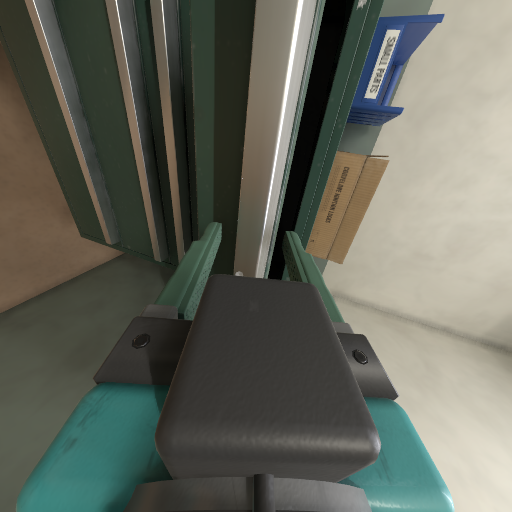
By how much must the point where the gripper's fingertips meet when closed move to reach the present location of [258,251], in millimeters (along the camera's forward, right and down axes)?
(-9, 5, 15)

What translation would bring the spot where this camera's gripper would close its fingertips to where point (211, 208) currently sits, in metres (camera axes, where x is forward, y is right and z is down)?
(0.026, -0.044, -0.031)

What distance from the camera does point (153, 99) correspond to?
0.393m

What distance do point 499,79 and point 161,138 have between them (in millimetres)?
924

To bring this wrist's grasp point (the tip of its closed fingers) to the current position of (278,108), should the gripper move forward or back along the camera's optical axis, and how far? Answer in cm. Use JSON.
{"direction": "back", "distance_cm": 6.0}

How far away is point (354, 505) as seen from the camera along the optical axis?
0.031 meters

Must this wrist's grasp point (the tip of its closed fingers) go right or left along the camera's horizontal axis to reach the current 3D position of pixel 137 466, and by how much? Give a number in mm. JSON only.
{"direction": "left", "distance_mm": 19}

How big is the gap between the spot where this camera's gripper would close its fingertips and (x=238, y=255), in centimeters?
2.3

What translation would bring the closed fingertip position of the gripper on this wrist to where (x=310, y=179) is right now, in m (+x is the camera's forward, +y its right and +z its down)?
(0.196, 0.111, -0.132)

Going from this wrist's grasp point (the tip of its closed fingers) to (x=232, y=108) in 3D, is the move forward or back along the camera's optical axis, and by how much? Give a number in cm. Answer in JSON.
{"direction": "back", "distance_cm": 2.2}

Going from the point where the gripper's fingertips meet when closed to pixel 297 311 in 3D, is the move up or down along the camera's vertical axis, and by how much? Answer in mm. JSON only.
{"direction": "down", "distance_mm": 32}

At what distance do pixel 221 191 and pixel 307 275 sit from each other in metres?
0.122

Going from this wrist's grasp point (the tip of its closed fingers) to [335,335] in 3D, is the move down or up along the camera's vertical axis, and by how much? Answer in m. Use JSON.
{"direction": "down", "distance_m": 0.036}

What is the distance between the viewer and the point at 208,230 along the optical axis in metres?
0.144

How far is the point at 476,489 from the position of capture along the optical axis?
17.83 inches

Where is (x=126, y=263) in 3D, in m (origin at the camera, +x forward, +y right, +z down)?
(0.998, -0.703, 0.041)

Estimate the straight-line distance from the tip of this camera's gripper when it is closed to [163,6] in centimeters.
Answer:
42.2

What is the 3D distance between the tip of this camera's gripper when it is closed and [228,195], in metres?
0.049

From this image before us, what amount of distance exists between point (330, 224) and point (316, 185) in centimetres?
31.2

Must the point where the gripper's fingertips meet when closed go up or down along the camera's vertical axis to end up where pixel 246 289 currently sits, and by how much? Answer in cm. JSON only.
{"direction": "down", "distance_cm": 2.7}
